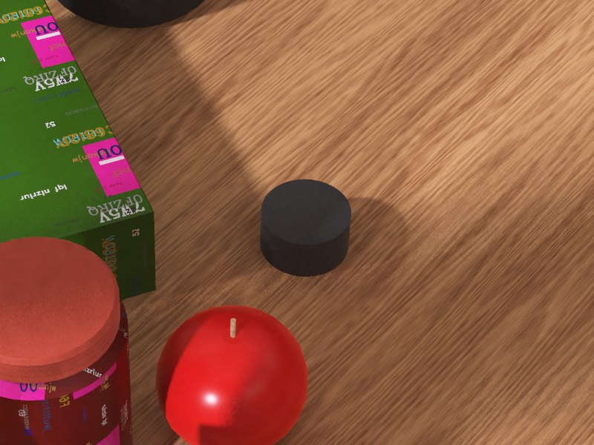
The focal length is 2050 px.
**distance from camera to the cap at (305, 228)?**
38.9 inches

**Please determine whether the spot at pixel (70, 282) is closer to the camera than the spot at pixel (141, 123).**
yes

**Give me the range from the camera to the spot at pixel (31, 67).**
39.8 inches

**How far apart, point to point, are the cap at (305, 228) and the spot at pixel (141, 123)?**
5.0 inches

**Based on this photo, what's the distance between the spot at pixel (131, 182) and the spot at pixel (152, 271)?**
1.8 inches

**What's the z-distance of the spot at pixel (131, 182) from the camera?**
37.8 inches

